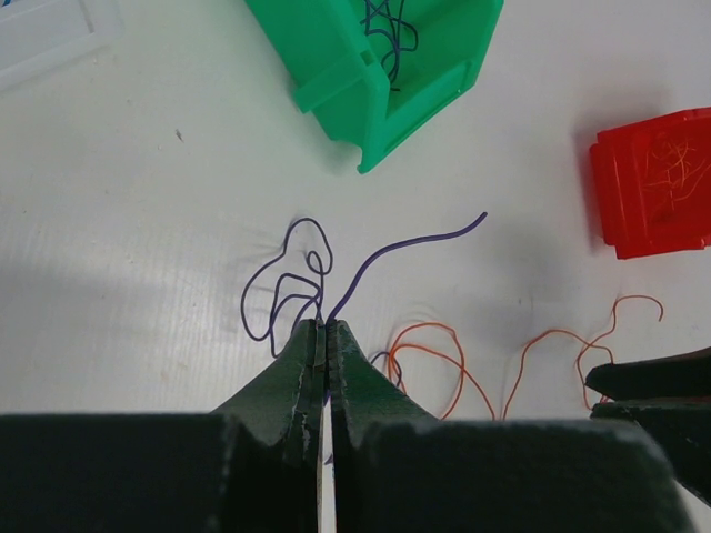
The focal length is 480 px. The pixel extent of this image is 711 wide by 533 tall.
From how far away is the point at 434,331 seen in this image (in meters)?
0.364

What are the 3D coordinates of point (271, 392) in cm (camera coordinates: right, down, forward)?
(-1.5, 2.3, 8.7)

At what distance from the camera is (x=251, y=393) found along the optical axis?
0.285 feet

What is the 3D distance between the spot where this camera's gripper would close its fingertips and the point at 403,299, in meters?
0.204

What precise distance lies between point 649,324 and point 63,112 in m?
0.567

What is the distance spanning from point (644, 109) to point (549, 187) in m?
0.194

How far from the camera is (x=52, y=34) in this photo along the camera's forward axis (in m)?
0.203

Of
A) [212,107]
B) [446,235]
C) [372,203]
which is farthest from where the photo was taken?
[446,235]

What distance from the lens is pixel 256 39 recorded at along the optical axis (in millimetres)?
292

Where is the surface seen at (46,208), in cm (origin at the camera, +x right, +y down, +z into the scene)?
(-15.3, -2.9, 23.0)

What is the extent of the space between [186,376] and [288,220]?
4.37 inches

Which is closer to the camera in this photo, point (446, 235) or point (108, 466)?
point (108, 466)

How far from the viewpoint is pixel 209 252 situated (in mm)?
273

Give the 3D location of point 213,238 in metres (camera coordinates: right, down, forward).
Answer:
(-0.082, -0.016, 0.275)

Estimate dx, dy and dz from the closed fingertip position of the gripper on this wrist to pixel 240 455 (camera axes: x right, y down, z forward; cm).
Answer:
(0.0, -0.5, -11.2)

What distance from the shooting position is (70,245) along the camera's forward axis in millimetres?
235

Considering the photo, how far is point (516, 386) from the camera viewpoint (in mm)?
412

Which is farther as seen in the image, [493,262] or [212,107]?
[493,262]

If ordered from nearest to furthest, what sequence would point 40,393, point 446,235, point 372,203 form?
point 40,393
point 372,203
point 446,235

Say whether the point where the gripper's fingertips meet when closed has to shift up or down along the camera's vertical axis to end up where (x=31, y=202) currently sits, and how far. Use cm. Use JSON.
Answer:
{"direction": "up", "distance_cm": 5.1}

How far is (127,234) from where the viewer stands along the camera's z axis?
25.0cm

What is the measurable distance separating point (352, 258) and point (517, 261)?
165mm

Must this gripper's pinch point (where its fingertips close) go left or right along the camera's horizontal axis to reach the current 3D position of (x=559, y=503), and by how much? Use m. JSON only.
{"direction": "right", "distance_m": 0.021}

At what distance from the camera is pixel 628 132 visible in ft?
1.432

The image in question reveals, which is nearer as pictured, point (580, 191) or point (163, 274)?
point (163, 274)

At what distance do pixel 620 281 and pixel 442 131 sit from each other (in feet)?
0.880

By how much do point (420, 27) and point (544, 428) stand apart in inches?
14.02
